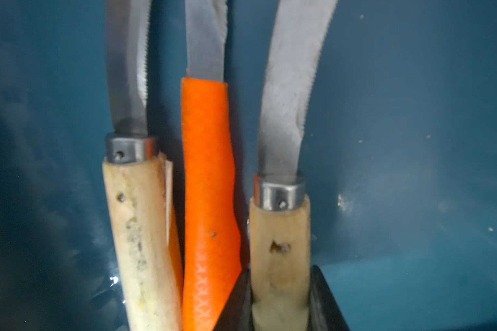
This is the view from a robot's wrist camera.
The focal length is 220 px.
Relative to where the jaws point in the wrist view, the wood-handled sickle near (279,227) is 1.6 inches up.
